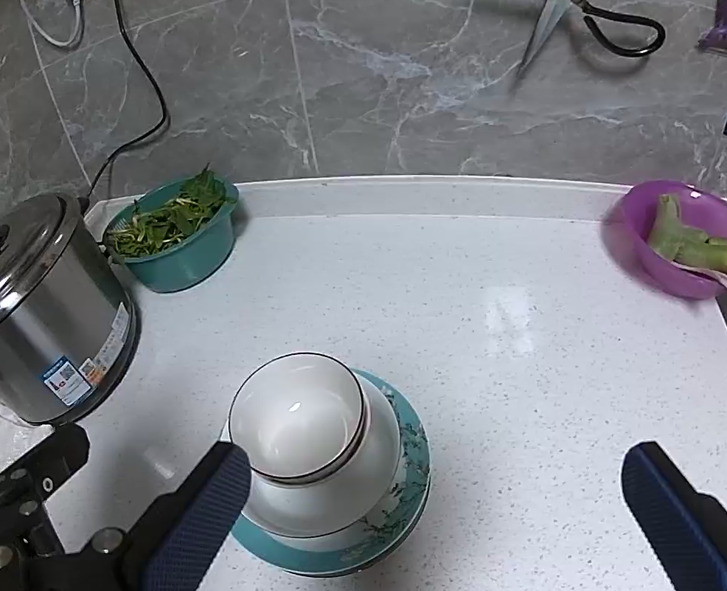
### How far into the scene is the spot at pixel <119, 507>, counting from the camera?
391 mm, roughly.

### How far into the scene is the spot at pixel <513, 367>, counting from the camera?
463 mm, roughly.

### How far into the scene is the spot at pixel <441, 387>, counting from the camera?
458 mm, roughly.

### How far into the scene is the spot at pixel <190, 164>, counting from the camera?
668 mm, roughly.

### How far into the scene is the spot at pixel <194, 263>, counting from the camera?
600 mm, roughly.

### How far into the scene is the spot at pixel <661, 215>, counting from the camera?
536 mm, roughly.

